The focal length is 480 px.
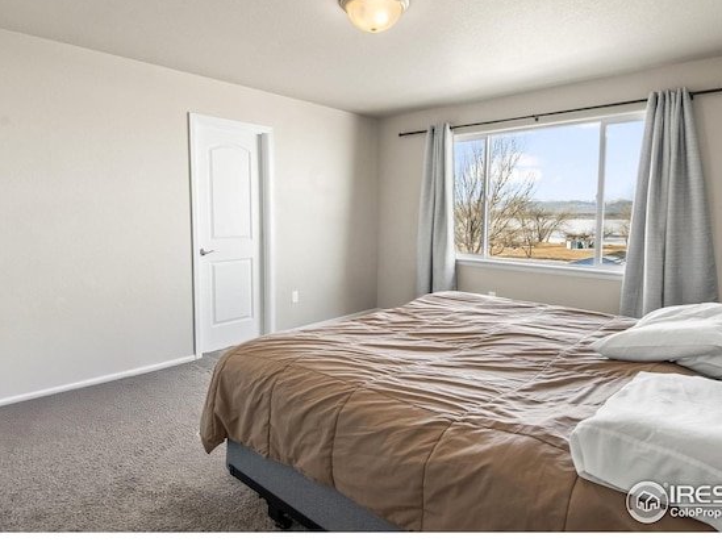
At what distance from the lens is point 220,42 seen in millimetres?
3130

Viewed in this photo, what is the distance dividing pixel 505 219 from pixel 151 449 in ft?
12.2

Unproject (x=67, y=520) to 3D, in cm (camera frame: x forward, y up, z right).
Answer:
(194, -99, -116)

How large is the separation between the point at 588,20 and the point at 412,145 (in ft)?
8.61

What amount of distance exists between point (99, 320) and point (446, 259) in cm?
315

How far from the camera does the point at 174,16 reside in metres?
2.73

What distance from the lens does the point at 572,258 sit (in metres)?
4.34

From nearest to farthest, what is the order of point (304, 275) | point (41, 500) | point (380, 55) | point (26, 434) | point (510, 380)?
1. point (510, 380)
2. point (41, 500)
3. point (26, 434)
4. point (380, 55)
5. point (304, 275)

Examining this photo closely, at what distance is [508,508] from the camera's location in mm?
1140

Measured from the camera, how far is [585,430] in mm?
1137

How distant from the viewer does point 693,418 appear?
3.73 feet

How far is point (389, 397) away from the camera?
1.54 m

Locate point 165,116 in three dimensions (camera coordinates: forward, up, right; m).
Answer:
(3.73, 1.19, -1.51)

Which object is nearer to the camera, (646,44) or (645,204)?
(646,44)

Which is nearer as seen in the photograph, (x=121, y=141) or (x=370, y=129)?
(x=121, y=141)

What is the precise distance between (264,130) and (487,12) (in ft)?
7.88

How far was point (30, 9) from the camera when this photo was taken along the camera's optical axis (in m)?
2.67

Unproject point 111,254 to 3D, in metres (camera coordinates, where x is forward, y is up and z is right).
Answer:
(3.52, 0.12, -1.81)

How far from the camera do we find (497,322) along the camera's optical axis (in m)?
2.49

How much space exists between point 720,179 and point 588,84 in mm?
1250

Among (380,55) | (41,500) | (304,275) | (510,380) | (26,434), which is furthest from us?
(304,275)

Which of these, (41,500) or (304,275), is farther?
(304,275)

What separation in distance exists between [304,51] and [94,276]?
85.2 inches
